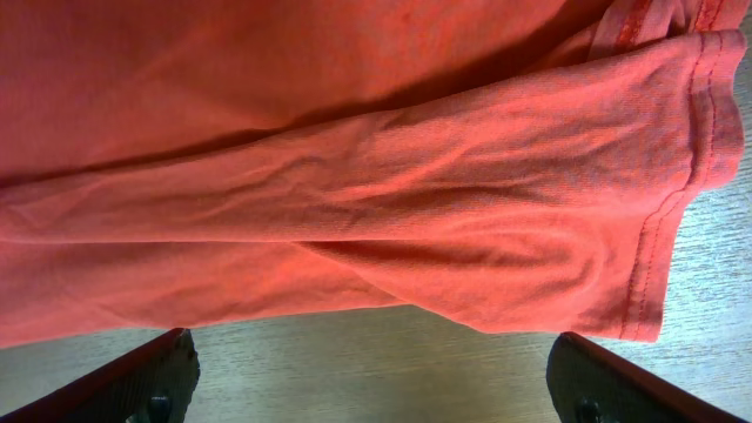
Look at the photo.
Does reaching the sleeve @ (530, 235) mean moving the hand left or right?
Answer: right
how far ahead of the gripper tips is the sleeve @ (530, 235) along its axis
No need to be exact.
Answer: about 0.10 m
